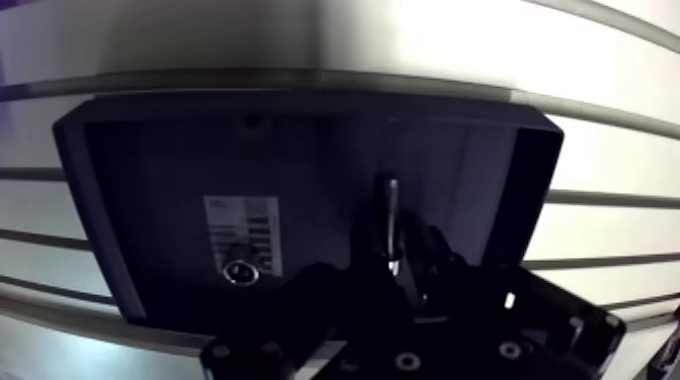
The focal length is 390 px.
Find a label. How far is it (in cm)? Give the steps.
Pixel: (242, 216)
Edge pixels: (209, 235), (279, 235)
Span in pixels = 279 - 209 = 70 px
Real span ≈ 3.6 cm
Distance from the camera = focal length × real span / span in pixels = 390 × 3.6 / 70 = 20.1 cm
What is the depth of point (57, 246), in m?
0.209
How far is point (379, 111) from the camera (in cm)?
13.2
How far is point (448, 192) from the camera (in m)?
0.176
